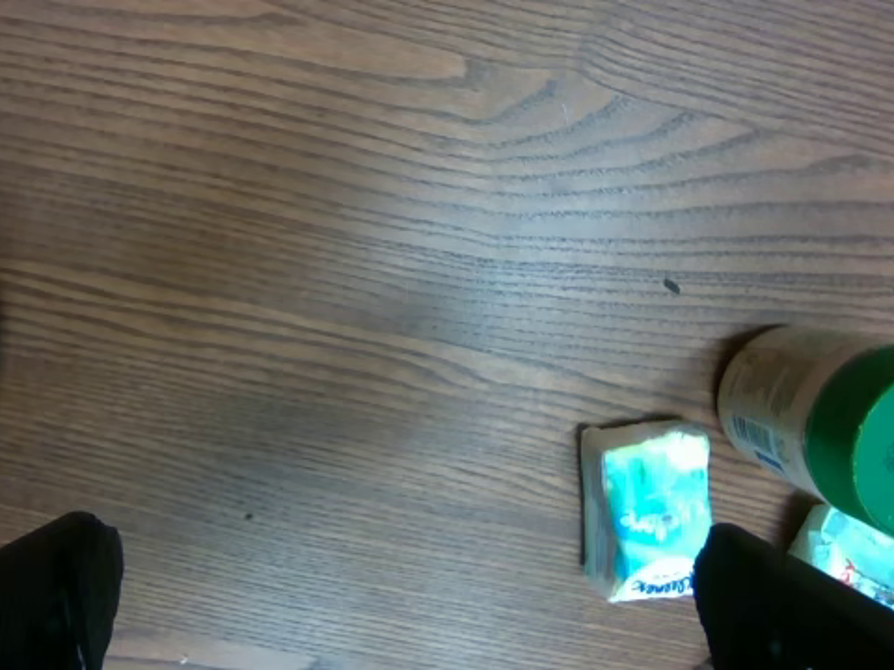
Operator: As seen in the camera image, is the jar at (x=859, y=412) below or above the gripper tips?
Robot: above
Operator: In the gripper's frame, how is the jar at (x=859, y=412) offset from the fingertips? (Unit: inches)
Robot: right by 6.0 inches; down by 1.5 inches; forward by 3.8 inches
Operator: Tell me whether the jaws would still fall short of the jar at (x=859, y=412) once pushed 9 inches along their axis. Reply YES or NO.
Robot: NO
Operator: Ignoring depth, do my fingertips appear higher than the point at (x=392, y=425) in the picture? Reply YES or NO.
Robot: NO
